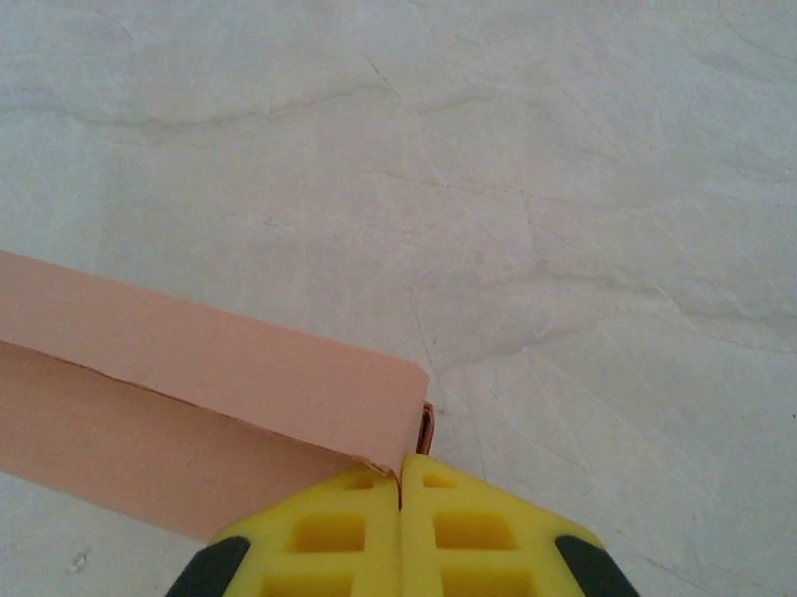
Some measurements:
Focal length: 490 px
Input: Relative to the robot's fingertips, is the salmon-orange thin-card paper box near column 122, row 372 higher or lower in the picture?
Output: higher
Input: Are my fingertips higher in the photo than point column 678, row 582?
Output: yes
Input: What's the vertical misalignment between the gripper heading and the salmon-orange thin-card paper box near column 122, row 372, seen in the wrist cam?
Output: up by 18 millimeters
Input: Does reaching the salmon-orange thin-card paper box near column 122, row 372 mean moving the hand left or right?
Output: left
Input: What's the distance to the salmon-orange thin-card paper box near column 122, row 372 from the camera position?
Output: approximately 95 millimeters
